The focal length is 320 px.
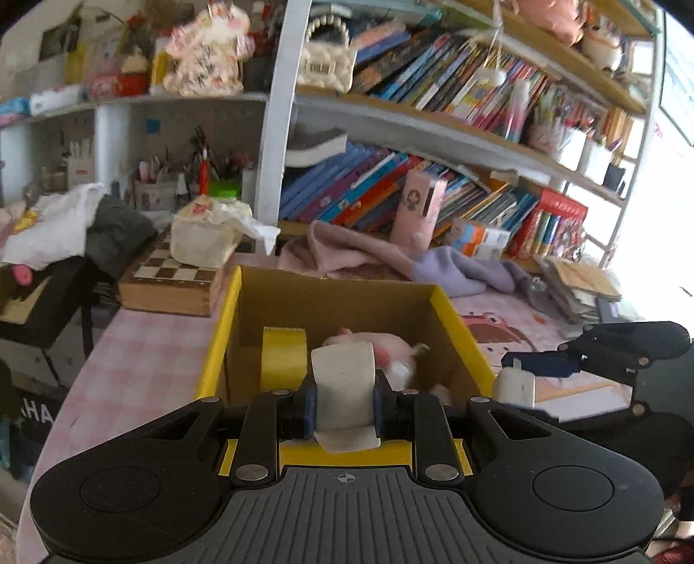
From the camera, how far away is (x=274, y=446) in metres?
0.069

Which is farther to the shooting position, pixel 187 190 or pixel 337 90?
pixel 187 190

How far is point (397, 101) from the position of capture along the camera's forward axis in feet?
1.857

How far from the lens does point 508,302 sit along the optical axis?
25.47 inches

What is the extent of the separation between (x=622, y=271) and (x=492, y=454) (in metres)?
1.517

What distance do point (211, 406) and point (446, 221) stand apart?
28.04 inches

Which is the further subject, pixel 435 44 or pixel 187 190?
pixel 187 190

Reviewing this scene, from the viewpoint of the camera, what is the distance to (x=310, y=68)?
1.491 ft

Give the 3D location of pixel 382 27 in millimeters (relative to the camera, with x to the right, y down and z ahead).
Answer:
(66, -518, 452)

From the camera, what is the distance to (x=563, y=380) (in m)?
0.451

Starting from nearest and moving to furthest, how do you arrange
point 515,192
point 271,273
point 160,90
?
point 271,273 < point 160,90 < point 515,192

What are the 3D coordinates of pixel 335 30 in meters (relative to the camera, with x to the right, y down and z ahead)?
(-0.023, -0.488, 0.436)

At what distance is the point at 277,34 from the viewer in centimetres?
44.5

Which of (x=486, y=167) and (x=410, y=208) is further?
(x=486, y=167)

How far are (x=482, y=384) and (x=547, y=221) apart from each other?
31.04 inches

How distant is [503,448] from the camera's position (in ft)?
0.210

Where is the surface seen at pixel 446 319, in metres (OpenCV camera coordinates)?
(0.109, 0.021, 0.345)

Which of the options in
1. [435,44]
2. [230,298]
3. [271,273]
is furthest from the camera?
[435,44]

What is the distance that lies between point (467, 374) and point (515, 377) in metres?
0.116

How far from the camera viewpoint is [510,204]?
718mm

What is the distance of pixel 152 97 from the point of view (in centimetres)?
45.9

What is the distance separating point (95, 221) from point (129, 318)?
0.737ft

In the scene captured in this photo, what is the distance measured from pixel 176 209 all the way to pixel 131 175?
16.6 centimetres
